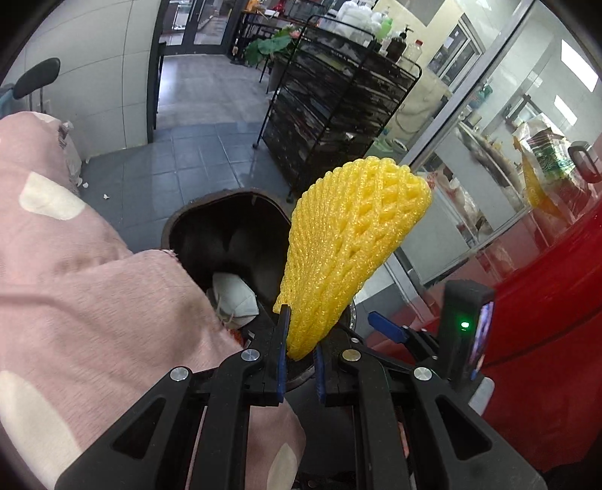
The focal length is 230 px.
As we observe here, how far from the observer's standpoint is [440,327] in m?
0.13

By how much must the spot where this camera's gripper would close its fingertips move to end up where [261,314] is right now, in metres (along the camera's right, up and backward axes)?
(-0.109, -0.125, -0.453)

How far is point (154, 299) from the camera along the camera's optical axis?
10.1 centimetres

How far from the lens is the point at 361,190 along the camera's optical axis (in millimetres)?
86

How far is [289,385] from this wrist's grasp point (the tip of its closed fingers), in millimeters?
168

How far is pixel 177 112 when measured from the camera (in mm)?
1449

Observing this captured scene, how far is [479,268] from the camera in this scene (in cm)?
75.6

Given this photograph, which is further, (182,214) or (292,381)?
(182,214)

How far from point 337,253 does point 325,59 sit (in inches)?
40.12

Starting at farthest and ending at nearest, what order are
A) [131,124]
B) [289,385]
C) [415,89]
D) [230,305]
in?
[415,89], [131,124], [230,305], [289,385]

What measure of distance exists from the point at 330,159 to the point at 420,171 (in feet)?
1.44

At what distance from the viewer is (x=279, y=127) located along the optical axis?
108.7 cm

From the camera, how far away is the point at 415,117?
6.071 ft

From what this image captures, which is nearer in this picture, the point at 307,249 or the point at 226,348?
the point at 307,249

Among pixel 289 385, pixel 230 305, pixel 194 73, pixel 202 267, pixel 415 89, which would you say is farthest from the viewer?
pixel 194 73

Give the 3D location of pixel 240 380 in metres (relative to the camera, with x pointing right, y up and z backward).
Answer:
(-0.020, -0.040, -0.064)

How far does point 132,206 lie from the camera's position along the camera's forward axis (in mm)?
804

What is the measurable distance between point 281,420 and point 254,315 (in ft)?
1.37

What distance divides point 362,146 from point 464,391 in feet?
3.60

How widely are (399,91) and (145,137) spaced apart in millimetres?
1322

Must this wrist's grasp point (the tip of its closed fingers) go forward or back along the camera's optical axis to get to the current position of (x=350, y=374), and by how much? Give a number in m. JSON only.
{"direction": "back", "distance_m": 0.059}

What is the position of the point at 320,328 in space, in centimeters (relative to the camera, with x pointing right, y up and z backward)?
(0.7, -2.9, -8.8)

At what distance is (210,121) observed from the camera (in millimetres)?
1503

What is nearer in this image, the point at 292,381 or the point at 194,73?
the point at 292,381

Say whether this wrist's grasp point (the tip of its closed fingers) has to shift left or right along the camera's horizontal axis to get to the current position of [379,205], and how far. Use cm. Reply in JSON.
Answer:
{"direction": "right", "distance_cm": 2.8}

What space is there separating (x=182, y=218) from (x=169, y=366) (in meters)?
0.27

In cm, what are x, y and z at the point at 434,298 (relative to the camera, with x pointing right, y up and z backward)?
(55.7, -19.2, -86.0)
